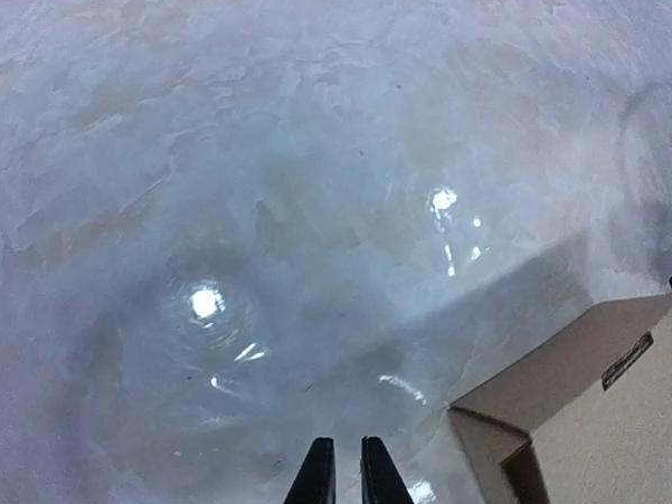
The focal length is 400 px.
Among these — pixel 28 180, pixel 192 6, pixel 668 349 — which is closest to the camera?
pixel 668 349

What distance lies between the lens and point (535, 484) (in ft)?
0.297

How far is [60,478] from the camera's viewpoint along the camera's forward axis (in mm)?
109

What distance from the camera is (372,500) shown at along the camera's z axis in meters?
0.067

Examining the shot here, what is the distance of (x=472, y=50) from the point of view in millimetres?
174

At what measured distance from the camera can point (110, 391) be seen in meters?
0.121

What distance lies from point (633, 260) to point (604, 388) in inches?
4.47

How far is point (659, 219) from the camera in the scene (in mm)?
179

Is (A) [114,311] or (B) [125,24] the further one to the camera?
(B) [125,24]

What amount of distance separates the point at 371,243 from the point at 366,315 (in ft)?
0.088

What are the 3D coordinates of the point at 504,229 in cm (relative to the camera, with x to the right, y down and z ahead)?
(7.2, -1.0, 15.7)

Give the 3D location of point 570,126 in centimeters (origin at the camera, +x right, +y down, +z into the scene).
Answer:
(12.4, -6.7, 17.7)

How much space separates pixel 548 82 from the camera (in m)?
0.180

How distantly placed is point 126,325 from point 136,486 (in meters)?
0.061

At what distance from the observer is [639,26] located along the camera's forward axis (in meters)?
0.221

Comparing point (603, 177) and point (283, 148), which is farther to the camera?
point (603, 177)

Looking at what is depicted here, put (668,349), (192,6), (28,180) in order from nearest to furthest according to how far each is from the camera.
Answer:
(668,349), (28,180), (192,6)

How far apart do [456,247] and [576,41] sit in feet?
0.572

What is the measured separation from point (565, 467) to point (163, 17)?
0.235 m

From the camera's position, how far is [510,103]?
17.2 centimetres

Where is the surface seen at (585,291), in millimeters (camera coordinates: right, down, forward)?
(117, 18, 160)

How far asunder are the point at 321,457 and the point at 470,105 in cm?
15.7

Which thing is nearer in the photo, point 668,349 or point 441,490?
point 668,349
